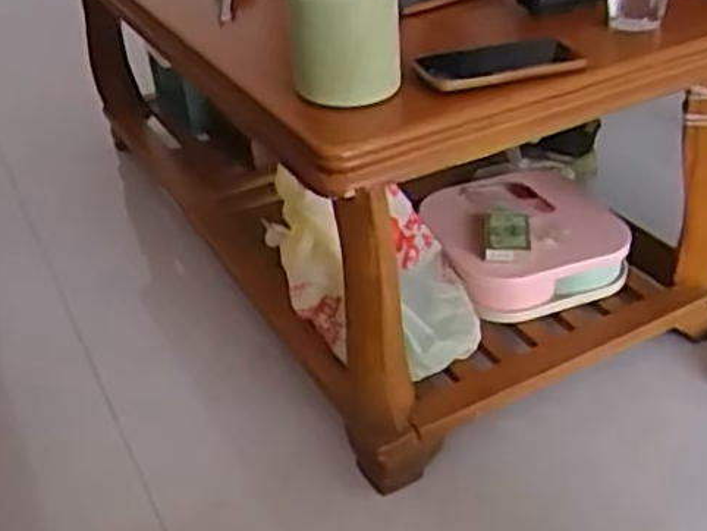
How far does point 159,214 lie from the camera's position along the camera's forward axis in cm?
178.6

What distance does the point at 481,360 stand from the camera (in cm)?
104.4

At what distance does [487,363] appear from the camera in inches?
41.15

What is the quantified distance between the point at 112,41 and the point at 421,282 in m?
0.96

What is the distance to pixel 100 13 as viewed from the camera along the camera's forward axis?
1.67 metres

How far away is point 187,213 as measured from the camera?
61.47 inches

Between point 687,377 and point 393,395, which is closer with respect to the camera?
point 393,395

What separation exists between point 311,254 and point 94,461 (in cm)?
41.7

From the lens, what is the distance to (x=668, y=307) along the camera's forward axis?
1.07 m

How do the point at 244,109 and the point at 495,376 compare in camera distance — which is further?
the point at 495,376

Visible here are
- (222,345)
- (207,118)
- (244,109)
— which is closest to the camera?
(244,109)

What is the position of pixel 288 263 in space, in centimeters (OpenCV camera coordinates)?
(-8.0, -0.3, 106.2)

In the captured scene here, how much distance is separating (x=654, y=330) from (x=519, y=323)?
0.537 feet

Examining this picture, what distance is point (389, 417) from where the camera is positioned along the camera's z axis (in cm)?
92.2

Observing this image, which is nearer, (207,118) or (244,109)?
(244,109)

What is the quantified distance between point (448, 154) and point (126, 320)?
1.46 m

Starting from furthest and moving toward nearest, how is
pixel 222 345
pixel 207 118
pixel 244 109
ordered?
1. pixel 207 118
2. pixel 222 345
3. pixel 244 109

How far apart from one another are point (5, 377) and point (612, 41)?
2.909ft

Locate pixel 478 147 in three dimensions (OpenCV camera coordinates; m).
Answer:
(0.116, -0.110, 0.808)

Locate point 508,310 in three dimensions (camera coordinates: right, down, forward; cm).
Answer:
(19.3, 5.6, 108.3)

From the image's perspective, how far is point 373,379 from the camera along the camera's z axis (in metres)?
0.90

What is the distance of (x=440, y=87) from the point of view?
0.82 meters

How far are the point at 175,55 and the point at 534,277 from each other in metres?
0.51
